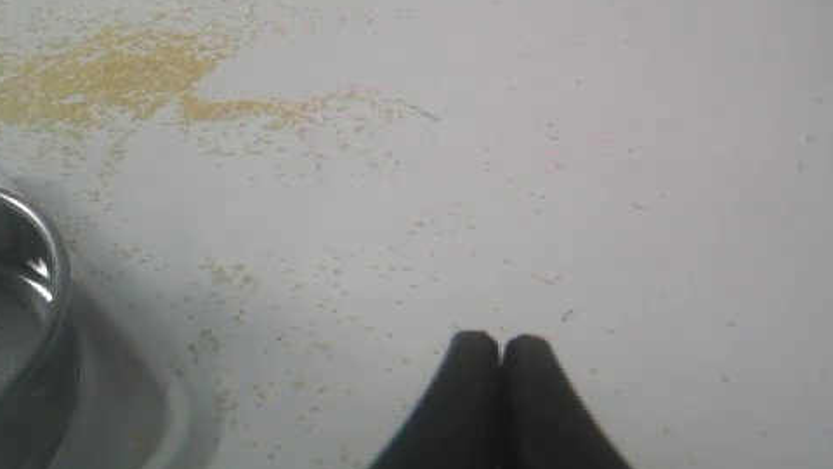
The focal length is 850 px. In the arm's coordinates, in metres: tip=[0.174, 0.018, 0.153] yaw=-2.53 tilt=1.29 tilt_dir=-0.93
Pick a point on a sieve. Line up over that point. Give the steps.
Sieve: at (0, 308)
Going straight down, the gripper lands: below the image
Offset right in the image ≈ -0.220 m
Offset up in the image ≈ 0.177 m
Image right, in the arm's axes = (cos(yaw), sin(yaw)) = (cos(-2.53), sin(-2.53)) = (-0.819, -0.574)
Image up, in the arm's axes = (-sin(yaw), cos(yaw)) = (0.574, -0.819)
Move = offset right × image right + offset up × image up = -0.220 × (-0.819, -0.574) + 0.177 × (0.574, -0.819) = (0.282, -0.019) m
Goal = tip + move = (0.174, 0.018) + (0.282, -0.019) = (0.456, -0.001) m
Distance to move = √(0.282² + (-0.019)²) = 0.283 m
Lined up to begin with (within 0.02 m)? 0.283 ≥ 0.02, so no
